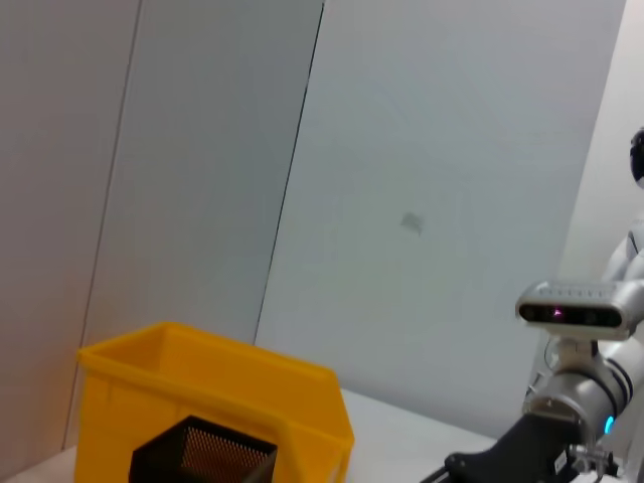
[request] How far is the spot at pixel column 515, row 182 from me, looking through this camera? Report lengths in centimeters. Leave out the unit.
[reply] 84.1
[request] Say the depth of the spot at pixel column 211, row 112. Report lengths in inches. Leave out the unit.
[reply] 26.7
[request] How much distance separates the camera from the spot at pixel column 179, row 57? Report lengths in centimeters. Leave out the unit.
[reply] 59.9
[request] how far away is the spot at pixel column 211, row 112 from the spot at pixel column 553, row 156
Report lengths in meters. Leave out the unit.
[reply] 0.459
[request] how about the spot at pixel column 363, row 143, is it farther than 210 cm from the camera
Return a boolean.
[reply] False
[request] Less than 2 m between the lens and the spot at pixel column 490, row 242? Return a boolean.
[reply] True
